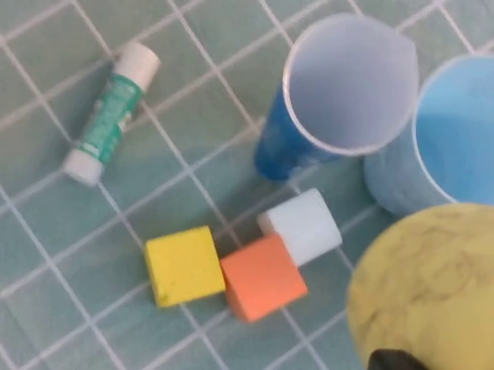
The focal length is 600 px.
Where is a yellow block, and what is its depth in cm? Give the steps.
Position in the image: (182, 259)
Endpoints: (149, 275), (217, 258)
Apparent size = √((217 − 149)² + (275 − 258)²) = 70 px
True size ≈ 3.7 cm
Depth = focal length × true size ÷ apparent size = 600 × 3.7 ÷ 70 = 31.7 cm
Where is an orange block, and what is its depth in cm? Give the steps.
Position in the image: (263, 279)
Endpoints: (227, 296), (292, 261)
Apparent size = √((292 − 227)² + (296 − 261)²) = 74 px
True size ≈ 4.1 cm
Depth = focal length × true size ÷ apparent size = 600 × 4.1 ÷ 74 = 33.2 cm
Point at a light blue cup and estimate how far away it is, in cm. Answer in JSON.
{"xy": [446, 158], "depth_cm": 35.9}
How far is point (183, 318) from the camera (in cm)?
35.1
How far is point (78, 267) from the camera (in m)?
0.351
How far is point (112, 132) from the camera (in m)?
0.338
